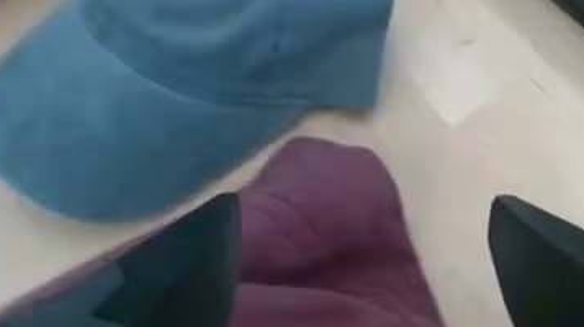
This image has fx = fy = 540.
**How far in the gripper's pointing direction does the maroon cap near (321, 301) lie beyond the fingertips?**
6.3cm.

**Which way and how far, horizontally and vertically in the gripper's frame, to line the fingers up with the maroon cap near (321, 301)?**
1.0cm to the left, then 6.6cm down.

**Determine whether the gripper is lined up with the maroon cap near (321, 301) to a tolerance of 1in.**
Nope.

